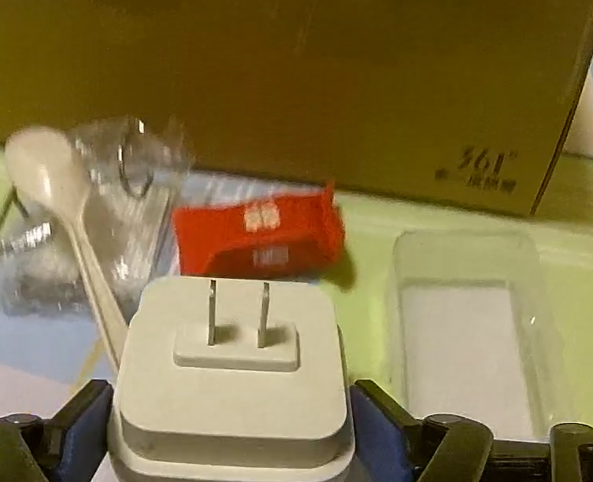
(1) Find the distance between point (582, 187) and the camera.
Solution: approximately 276 millimeters
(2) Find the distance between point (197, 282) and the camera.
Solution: approximately 149 millimeters
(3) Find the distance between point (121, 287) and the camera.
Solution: approximately 224 millimeters
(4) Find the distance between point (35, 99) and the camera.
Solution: approximately 258 millimeters
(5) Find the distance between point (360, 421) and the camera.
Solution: approximately 123 millimeters
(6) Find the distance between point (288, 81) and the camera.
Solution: approximately 227 millimeters
